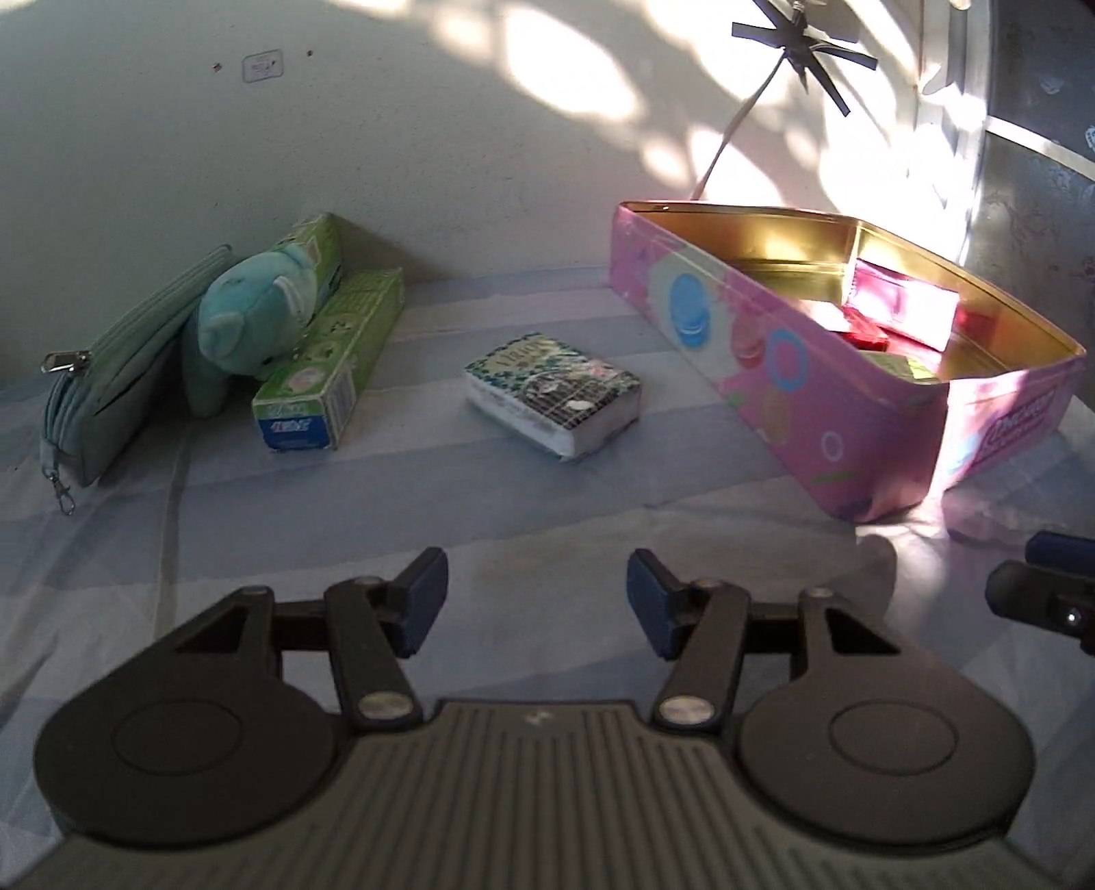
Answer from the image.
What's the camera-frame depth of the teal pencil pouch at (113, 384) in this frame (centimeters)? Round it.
18 centimeters from the camera.
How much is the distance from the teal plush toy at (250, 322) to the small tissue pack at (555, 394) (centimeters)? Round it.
I'd say 15 centimeters.
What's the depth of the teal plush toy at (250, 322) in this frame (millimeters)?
It's 217 millimeters away.
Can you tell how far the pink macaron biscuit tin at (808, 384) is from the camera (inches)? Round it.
That's 8 inches.
